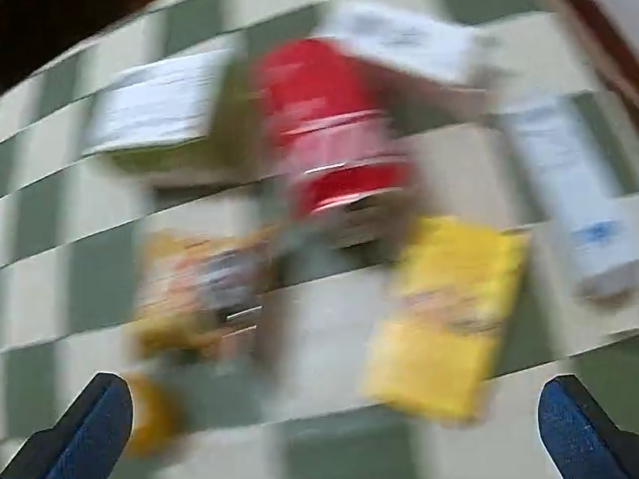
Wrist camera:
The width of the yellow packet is six centimetres.
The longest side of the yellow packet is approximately ten centimetres.
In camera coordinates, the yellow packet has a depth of twenty-four centimetres.
